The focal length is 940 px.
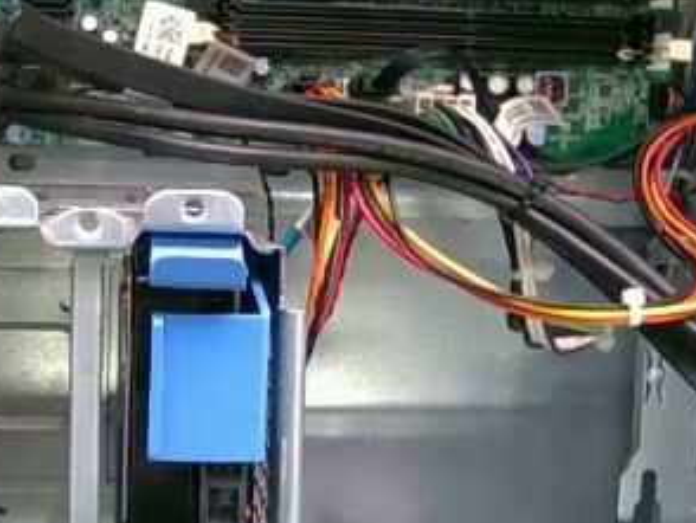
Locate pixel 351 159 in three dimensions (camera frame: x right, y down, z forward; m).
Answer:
(0.000, -0.026, 0.240)

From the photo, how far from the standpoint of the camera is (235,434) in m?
0.163

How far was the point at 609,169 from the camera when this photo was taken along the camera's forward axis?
33.0 centimetres

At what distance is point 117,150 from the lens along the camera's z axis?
0.296 meters

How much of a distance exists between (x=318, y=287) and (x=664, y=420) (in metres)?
0.114

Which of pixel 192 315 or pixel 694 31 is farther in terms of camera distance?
pixel 694 31

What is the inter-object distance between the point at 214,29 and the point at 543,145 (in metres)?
0.115

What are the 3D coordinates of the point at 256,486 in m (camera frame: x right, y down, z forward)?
(-0.017, 0.041, 0.172)

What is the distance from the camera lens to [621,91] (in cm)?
32.7

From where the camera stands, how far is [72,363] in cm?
15.9

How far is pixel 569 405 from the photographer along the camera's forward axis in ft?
1.151

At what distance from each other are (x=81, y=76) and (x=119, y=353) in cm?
9.1

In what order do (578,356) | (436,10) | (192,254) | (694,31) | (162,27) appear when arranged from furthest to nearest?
(578,356) > (694,31) > (436,10) > (162,27) > (192,254)

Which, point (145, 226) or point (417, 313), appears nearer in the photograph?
point (145, 226)

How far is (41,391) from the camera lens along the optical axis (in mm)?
306

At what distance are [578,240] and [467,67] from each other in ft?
0.244

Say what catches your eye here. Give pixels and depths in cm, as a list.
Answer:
- disk [209, 365]: 16.1 cm

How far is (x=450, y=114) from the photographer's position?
0.286 metres
